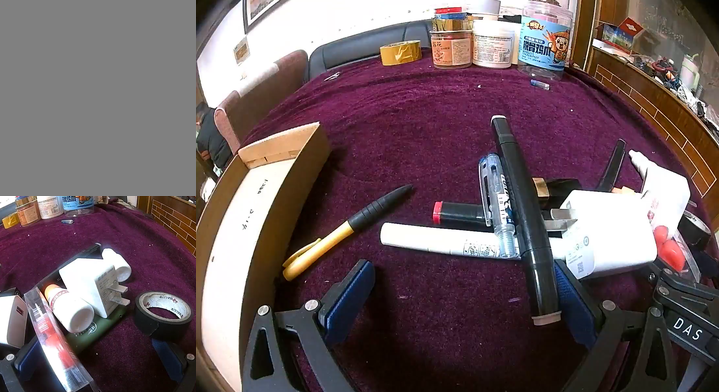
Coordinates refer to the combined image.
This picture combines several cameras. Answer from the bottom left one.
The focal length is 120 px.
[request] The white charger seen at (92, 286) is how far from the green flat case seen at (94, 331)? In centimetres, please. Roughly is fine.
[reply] Approximately 4 cm.
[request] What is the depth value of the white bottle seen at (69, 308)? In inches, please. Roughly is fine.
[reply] Somewhere near 4 in.
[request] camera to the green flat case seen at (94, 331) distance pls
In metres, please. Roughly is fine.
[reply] The camera is 0.10 m from the green flat case seen at (94, 331).
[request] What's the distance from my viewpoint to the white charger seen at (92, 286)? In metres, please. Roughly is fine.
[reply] Approximately 0.09 m.
